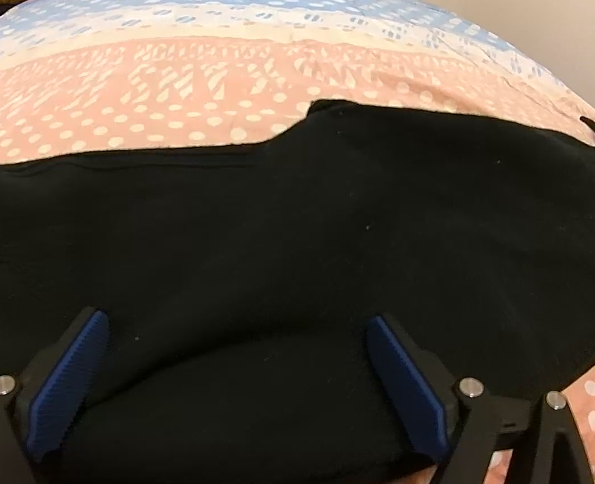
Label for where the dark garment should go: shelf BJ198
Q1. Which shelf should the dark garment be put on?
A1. The dark garment should go on shelf BJ198.

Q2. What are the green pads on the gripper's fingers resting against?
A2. The pads are blue, not green, and they are against the black fabric.

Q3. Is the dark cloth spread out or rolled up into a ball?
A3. It is spread out, with a few soft creases.

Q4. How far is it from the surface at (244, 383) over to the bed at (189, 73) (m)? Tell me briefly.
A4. Close to 0.251 meters.

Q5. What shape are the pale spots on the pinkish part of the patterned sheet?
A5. Round or oval dots

